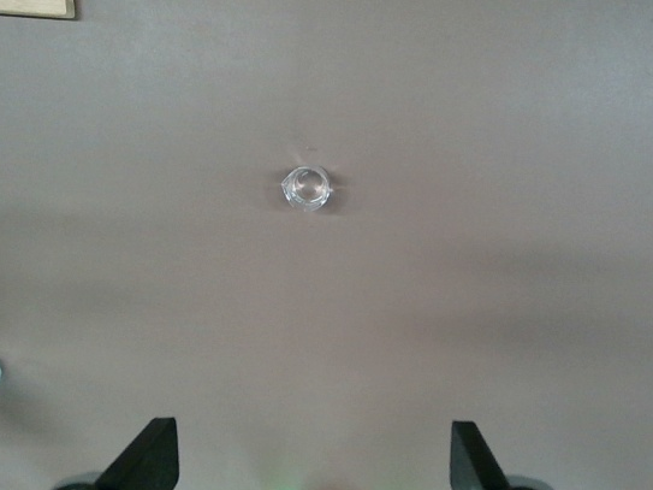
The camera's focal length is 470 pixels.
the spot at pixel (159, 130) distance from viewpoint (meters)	0.57
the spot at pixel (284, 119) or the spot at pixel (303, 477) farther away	spot at pixel (303, 477)
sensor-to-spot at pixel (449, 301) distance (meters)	0.60
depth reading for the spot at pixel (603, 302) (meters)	0.59
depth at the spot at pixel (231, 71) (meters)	0.54
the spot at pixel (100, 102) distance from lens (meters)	0.56
